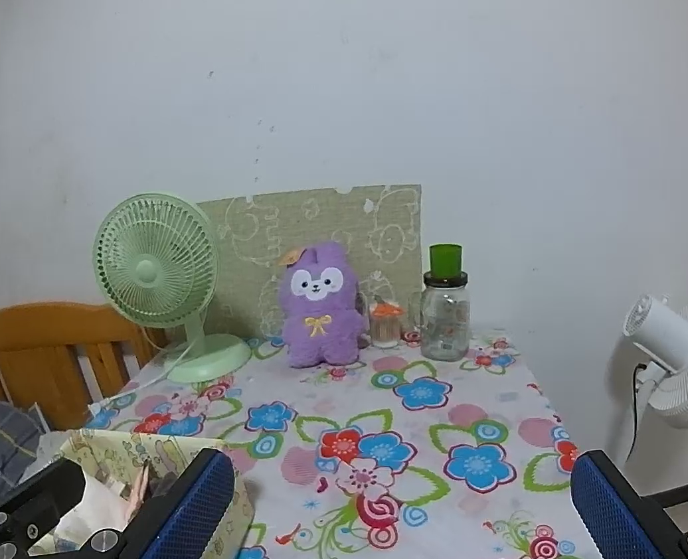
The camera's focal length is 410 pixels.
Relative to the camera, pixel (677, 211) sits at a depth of 67 centimetres.
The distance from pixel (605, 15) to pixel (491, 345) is 74 centimetres.
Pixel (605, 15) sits 58 centimetres from the camera.
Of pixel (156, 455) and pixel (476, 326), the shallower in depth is pixel (156, 455).
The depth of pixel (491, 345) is 69 centimetres.
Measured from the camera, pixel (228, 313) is 83 centimetres away.
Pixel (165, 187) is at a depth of 77 centimetres.
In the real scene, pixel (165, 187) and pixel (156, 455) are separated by 58 centimetres, point to point.
